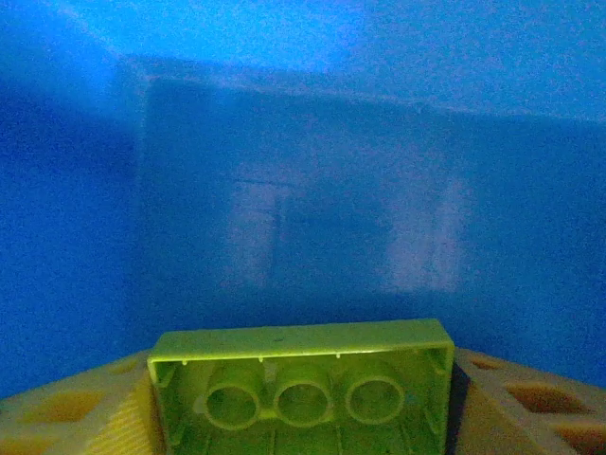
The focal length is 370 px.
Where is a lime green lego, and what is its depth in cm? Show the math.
Location: (363, 388)
Opposite edges: (154, 387), (449, 387)
Span in pixels = 449 − 154 = 295 px
Real span ≈ 6.4 cm
Depth = focal length × real span / span in pixels = 370 × 6.4 / 295 = 8.0 cm
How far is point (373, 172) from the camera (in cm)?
9.9
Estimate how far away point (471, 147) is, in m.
0.096
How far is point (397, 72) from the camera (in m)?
0.084
